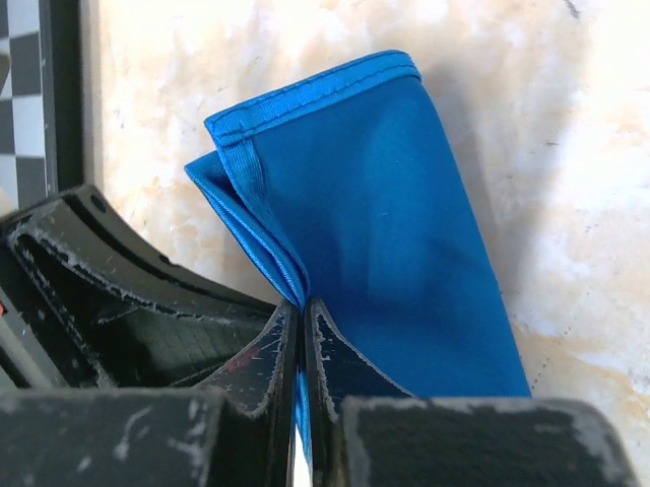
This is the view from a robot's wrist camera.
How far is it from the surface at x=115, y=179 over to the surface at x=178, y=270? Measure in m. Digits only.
0.128
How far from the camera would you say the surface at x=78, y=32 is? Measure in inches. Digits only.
10.1
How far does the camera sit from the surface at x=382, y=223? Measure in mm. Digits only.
135
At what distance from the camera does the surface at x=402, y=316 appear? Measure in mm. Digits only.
138
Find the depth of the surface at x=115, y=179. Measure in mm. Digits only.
257
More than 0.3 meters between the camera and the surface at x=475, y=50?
No
